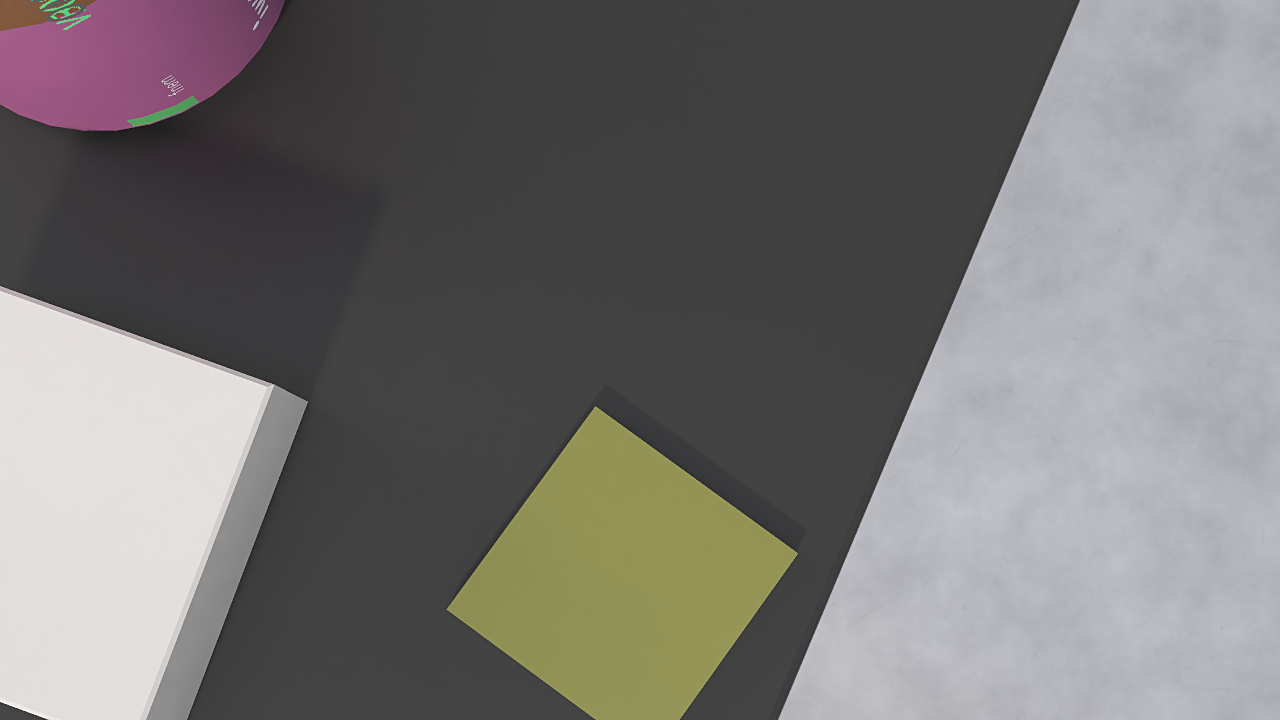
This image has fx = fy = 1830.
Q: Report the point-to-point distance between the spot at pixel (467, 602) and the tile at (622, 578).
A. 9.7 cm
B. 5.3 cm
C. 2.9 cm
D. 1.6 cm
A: C.
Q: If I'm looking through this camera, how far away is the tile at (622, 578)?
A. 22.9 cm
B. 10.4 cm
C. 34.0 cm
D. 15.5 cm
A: C.
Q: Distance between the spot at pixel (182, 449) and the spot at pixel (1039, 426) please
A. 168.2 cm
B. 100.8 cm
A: B.
